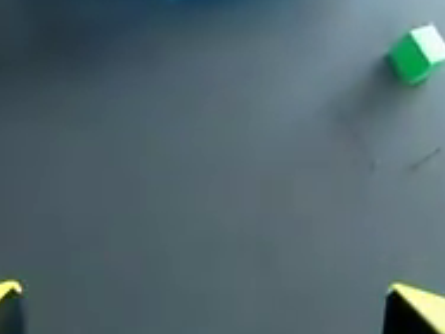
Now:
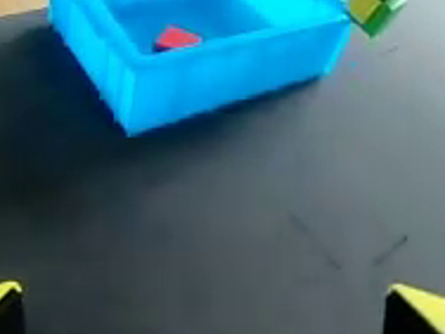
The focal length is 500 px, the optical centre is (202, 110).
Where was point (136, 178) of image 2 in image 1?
[179, 42]
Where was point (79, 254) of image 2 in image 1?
[111, 122]
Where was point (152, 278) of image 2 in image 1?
[186, 156]
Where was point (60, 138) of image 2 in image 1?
out of view
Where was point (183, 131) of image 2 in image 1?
out of view
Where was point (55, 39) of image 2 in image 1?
out of view
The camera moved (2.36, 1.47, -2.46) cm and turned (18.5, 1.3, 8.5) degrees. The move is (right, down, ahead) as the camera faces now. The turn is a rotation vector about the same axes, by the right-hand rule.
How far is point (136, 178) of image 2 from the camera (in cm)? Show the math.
Same point in image 1: (179, 42)
Lens distortion: small
Corrected for the turn = (179, 42) rotated by (-18.5, -1.3, -8.5) degrees = (170, 210)
Parallax in x = 170 - 136 = 34 px
Pixels from centre = 170 - 202 = -32 px
Depth = (focal length * move right - pixels from centre * move ahead) / parallax = (500 * 2.36 - (-32) * (-2.46)) / 34 = (1180 - 78.72) / 34 = 1101.28 / 34 = 32.4 cm
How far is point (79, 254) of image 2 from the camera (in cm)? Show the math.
Same point in image 1: (111, 122)
Lens distortion: too large to triangulate
Depth by eye ≈ 27.0 cm
